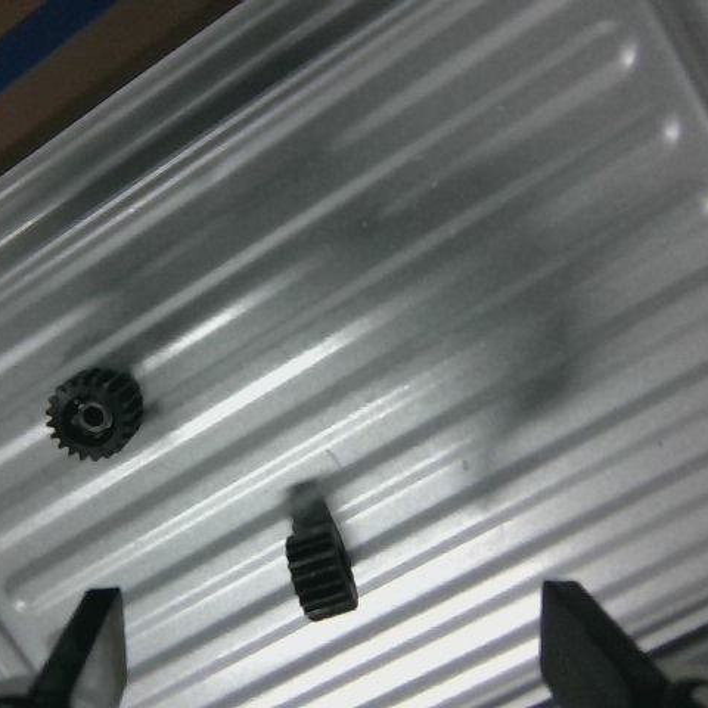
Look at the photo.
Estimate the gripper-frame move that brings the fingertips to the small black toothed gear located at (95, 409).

Left: 5.6 cm / up: 4.3 cm / forward: 1.0 cm

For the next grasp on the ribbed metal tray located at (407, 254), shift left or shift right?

Right

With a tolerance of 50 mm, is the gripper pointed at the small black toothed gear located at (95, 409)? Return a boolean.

False

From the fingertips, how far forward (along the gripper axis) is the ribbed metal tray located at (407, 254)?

About 1.0 cm

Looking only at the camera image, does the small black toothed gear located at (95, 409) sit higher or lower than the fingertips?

Higher

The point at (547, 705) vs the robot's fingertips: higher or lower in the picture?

Lower

